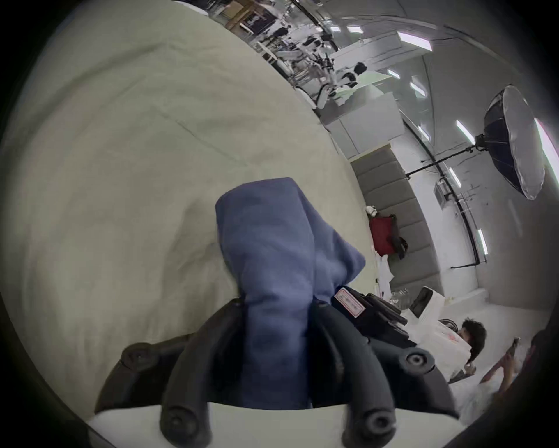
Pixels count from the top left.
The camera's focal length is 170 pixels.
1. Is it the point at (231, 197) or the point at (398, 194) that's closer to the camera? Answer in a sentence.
The point at (231, 197) is closer.
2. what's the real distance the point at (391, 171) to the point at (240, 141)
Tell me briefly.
45.3 inches
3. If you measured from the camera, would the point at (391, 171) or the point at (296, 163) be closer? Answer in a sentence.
The point at (296, 163) is closer.
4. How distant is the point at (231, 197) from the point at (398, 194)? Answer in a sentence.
I'd say 43.8 inches.
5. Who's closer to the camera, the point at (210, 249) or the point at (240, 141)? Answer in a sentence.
I'd say the point at (210, 249).
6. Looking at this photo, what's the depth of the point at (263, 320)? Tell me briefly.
3.1 inches, roughly.
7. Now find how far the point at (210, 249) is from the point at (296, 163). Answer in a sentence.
The distance is about 8.6 inches.
